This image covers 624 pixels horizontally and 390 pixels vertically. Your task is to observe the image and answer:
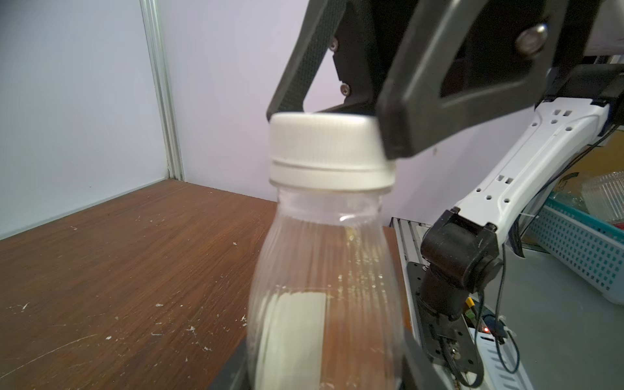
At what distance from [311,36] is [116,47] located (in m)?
0.704

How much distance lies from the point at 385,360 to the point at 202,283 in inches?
13.77

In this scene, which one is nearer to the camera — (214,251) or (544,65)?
(544,65)

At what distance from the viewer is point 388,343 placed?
7.1 centimetres

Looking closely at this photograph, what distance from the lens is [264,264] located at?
76mm

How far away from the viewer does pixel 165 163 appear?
704mm

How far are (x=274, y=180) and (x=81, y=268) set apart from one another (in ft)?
1.524

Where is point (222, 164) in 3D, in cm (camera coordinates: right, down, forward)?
(-28.4, -14.1, 69.1)

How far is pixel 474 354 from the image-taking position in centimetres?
28.6

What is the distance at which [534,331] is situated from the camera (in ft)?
1.120

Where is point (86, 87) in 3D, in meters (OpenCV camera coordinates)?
(-0.491, -0.256, 0.476)

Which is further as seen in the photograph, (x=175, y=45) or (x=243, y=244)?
(x=175, y=45)

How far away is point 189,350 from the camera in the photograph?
26.2 centimetres

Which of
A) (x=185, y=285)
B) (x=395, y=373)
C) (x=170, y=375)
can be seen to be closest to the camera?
(x=395, y=373)

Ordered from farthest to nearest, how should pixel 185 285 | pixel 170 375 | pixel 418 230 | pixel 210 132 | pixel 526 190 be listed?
pixel 210 132, pixel 418 230, pixel 185 285, pixel 526 190, pixel 170 375

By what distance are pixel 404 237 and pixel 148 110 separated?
77.2cm

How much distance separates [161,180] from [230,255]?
468 mm

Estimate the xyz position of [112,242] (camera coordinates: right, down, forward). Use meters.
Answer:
(-0.376, 0.053, 0.411)

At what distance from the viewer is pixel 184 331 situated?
11.02 inches

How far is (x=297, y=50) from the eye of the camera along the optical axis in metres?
0.083

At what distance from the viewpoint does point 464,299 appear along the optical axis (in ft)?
1.043

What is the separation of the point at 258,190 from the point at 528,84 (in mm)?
671

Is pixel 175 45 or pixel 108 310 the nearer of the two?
pixel 108 310
